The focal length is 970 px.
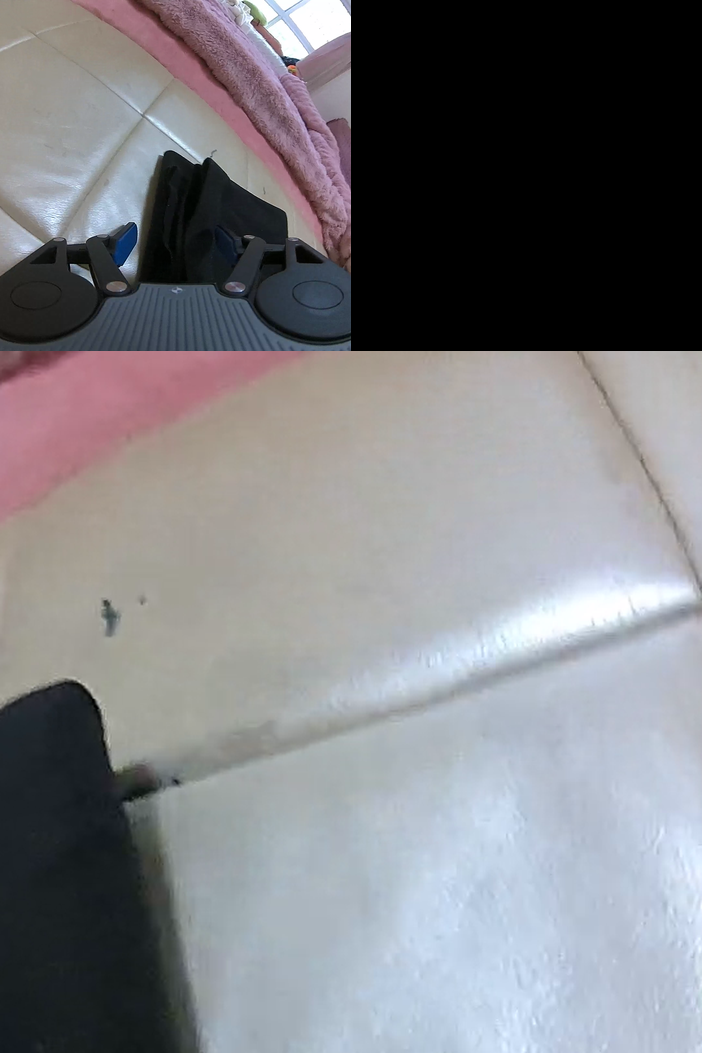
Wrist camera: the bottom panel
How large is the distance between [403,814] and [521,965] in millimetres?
41

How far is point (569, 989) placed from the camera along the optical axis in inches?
6.04

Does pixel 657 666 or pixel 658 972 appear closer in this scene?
pixel 658 972

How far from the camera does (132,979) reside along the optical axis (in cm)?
16.5

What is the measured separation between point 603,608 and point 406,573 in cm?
5.0

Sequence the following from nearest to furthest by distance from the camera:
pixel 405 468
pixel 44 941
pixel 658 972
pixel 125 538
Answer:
pixel 658 972 → pixel 44 941 → pixel 405 468 → pixel 125 538

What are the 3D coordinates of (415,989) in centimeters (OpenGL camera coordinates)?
(1.3, -4.9, -16.5)

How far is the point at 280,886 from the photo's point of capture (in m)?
0.19

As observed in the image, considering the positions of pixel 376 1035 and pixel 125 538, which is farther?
pixel 125 538

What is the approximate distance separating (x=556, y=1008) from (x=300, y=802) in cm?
7.1

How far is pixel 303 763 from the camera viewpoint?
205 mm

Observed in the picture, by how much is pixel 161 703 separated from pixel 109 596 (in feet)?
0.18

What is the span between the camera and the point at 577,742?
17.9 cm

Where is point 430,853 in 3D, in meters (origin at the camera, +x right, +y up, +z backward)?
(0.015, -0.028, -0.180)

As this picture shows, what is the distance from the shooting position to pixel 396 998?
16.5cm

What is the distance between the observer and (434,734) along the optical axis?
0.639 feet

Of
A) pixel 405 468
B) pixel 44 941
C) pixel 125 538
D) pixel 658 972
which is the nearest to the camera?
pixel 658 972

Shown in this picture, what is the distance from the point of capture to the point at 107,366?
343 millimetres

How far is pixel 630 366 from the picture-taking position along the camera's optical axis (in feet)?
0.76

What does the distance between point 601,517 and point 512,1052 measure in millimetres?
116

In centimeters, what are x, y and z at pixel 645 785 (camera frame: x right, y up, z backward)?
(5.3, -1.2, -16.8)

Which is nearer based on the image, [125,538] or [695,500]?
[695,500]
